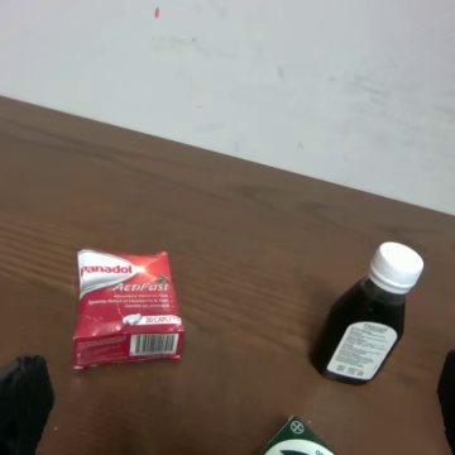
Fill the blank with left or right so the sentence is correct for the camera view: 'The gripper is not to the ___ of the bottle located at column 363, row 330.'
right

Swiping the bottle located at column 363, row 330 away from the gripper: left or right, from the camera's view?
right

